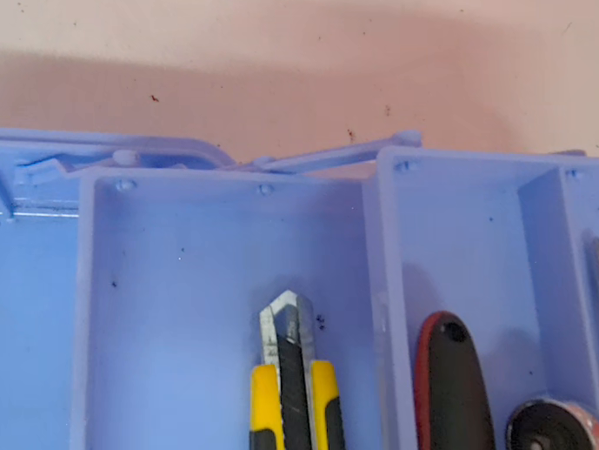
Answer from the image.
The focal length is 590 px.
which one is more distant the surface at (56, 415) or the surface at (76, 375) Answer: The surface at (56, 415).
Tell me the distance from the viewpoint to the surface at (263, 228). Answer: About 20.9 centimetres.
Is it the surface at (382, 62) or the surface at (21, 68) that's farther from the camera? Answer: The surface at (382, 62).
Give the depth of the surface at (101, 184) relative to the camera. Answer: About 17.9 centimetres.
Where along the depth axis is the surface at (396, 394), counting from the camera? Answer: About 15.6 centimetres.
What's the distance between the surface at (382, 62) and the surface at (396, 394)? Answer: About 22.0 centimetres.
How far does the surface at (21, 68) sit from the surface at (263, 228)? Answer: About 16.0 centimetres.
